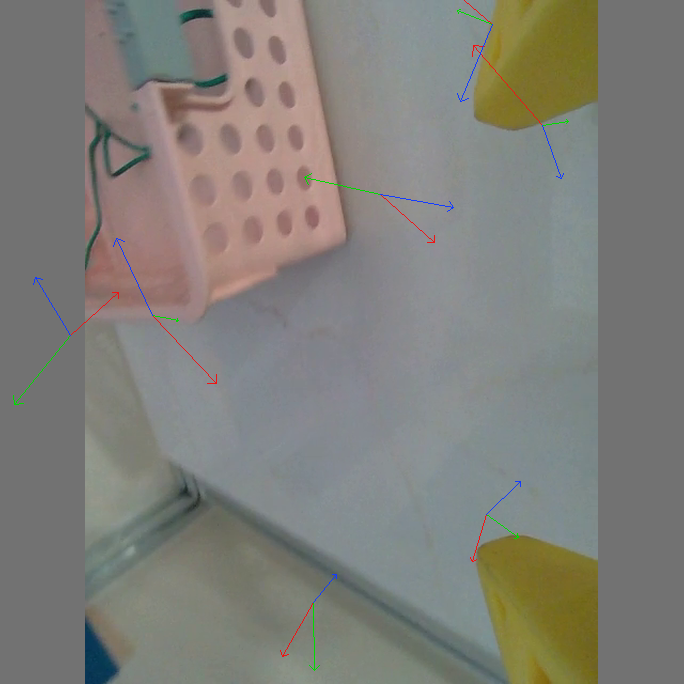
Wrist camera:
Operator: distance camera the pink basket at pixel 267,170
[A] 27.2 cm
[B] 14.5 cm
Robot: [B] 14.5 cm
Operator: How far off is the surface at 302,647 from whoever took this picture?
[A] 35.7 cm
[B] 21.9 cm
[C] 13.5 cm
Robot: [A] 35.7 cm
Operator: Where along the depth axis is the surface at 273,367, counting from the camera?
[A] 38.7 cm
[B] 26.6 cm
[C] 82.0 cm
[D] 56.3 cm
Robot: [B] 26.6 cm
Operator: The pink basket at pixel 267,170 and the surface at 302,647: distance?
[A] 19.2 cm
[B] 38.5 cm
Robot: [B] 38.5 cm
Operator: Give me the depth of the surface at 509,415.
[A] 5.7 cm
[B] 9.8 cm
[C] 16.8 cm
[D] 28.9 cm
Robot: [C] 16.8 cm
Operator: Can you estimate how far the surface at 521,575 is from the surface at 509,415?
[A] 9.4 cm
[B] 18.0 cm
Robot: [A] 9.4 cm
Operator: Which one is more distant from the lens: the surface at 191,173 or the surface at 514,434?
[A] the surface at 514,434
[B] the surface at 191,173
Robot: [A] the surface at 514,434
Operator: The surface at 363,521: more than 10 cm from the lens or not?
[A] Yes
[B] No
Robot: [A] Yes
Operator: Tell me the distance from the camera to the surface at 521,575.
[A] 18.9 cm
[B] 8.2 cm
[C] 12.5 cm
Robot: [B] 8.2 cm
